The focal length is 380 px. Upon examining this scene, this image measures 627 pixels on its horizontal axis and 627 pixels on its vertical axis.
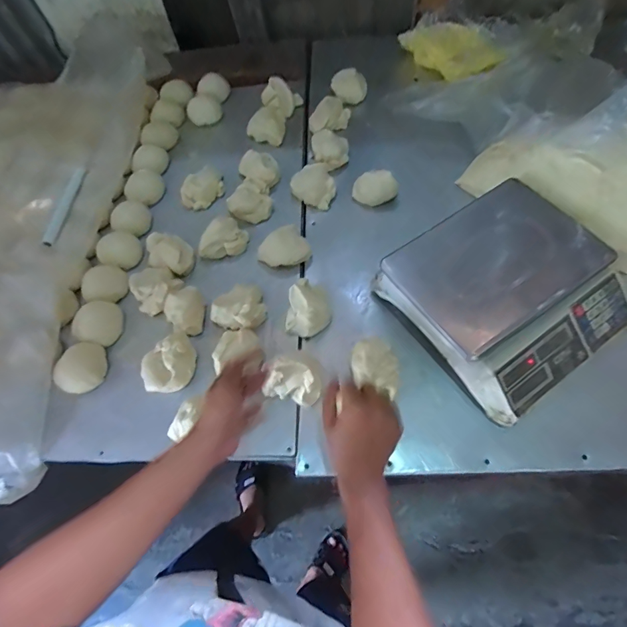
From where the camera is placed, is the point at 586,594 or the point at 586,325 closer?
the point at 586,325

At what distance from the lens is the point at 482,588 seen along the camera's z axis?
1.161 meters

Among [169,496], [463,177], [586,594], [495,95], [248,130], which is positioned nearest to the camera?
[169,496]

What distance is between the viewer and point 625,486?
1107 mm

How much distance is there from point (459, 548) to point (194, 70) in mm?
1727

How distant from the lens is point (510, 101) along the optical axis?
2.537 feet

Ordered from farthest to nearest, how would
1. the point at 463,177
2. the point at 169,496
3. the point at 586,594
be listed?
the point at 586,594 → the point at 463,177 → the point at 169,496

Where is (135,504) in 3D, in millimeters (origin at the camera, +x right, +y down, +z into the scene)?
(-185, 198, 396)

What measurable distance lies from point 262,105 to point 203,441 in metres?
0.892

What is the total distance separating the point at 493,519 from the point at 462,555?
147mm

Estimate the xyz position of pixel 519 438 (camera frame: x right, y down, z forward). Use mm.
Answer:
(331, 201, 613)

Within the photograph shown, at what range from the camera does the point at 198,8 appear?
116.7cm

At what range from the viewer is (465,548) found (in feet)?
3.934

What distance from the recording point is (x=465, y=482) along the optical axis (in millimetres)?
1257

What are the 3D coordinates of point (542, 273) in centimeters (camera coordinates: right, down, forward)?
(39.9, -7.0, 66.5)

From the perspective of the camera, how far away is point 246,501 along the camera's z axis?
1316 millimetres

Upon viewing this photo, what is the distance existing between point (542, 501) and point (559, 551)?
0.478 ft

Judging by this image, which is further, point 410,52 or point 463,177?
point 410,52

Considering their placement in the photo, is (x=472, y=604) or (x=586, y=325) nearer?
(x=586, y=325)

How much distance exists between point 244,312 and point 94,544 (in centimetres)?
40.8

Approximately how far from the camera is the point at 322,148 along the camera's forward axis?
0.896 m

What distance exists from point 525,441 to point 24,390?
2.937 feet

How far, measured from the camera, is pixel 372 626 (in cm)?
36.0
